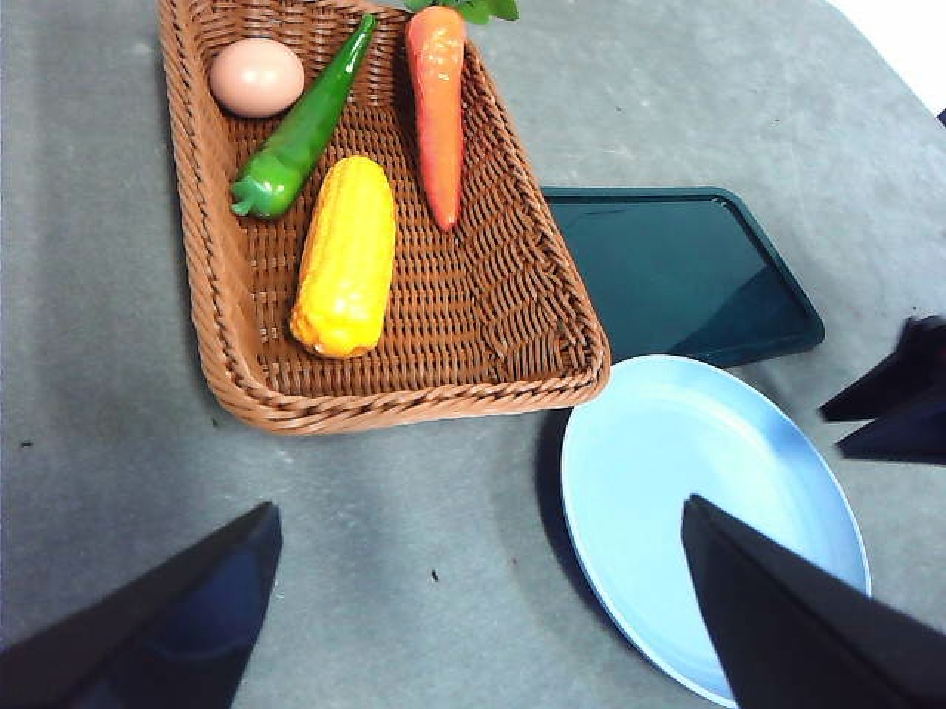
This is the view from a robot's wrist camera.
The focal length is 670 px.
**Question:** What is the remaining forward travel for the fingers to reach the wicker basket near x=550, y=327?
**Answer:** About 0.249 m.

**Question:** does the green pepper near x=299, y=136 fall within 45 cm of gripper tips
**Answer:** yes

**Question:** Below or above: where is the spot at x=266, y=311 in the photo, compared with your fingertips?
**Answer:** The spot at x=266, y=311 appears above the fingertips in the photo.

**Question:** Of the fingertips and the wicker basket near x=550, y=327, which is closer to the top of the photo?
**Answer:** The wicker basket near x=550, y=327 is closer to the top edge than the fingertips.

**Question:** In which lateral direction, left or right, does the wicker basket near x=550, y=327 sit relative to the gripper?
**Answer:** The answer is right.

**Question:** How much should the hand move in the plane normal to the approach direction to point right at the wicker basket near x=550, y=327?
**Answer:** Shift 0.036 m right and 0.045 m down.

